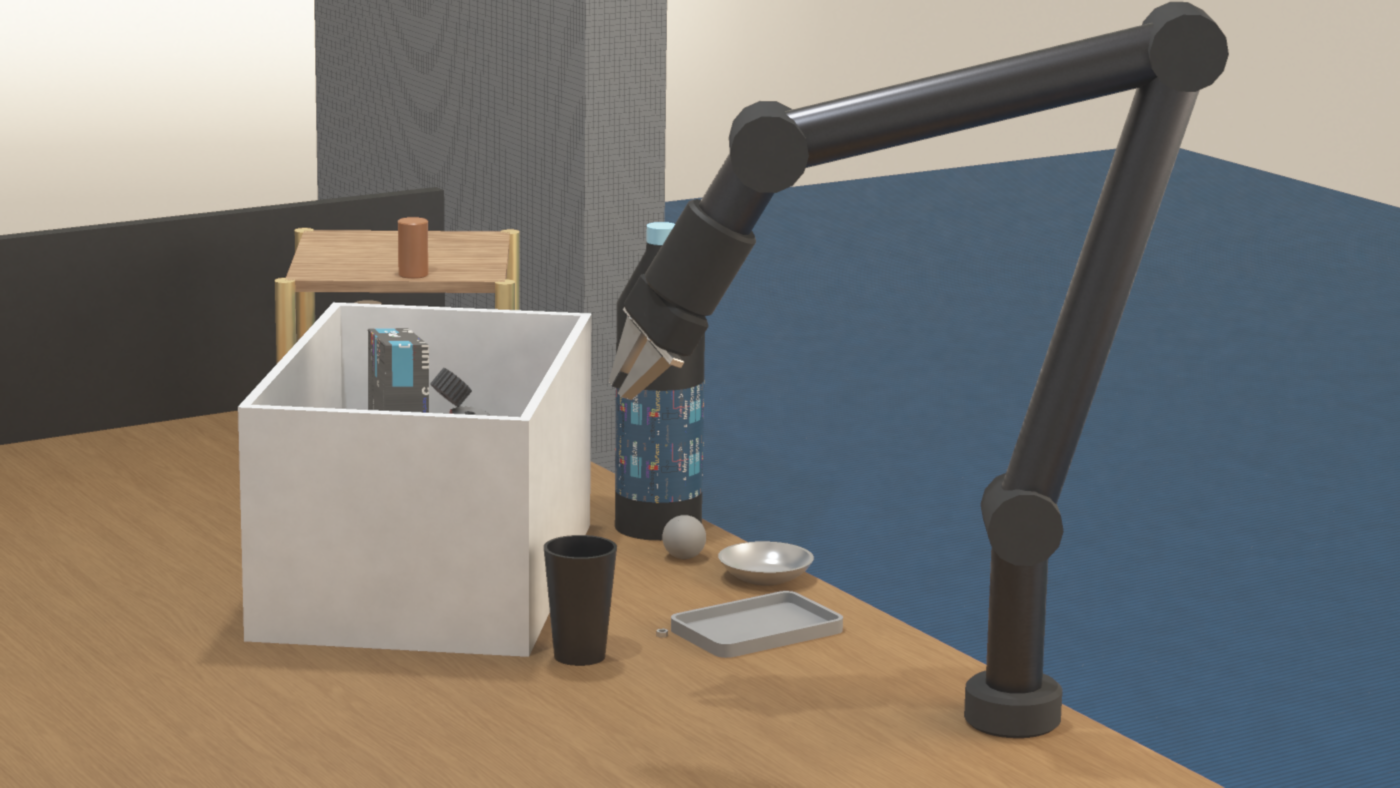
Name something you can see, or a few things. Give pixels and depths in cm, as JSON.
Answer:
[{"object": "bowl", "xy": [765, 562], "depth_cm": 306.2}, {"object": "tray", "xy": [756, 624], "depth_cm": 290.2}]

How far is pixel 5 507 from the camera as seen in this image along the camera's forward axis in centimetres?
321.0

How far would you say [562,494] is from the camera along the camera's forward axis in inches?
117.46

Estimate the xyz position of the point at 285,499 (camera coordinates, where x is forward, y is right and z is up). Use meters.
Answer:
(2.807, -0.369, -0.094)

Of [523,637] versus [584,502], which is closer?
[523,637]

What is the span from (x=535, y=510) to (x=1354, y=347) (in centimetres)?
450.7

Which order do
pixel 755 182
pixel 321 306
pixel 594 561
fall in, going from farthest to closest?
1. pixel 321 306
2. pixel 594 561
3. pixel 755 182

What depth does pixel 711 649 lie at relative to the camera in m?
2.83

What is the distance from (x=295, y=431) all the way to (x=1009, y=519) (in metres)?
0.64

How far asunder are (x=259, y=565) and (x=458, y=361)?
1.309 feet

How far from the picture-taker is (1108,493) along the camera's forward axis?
5965 mm

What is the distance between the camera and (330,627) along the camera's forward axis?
2.83 m

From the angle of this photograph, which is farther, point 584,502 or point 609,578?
point 584,502

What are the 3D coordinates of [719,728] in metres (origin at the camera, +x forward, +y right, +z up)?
(2.664, 0.016, -0.282)

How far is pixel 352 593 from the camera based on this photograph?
2.82m

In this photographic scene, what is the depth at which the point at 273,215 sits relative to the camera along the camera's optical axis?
138.78 inches

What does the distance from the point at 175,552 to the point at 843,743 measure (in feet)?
2.58

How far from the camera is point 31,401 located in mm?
3425
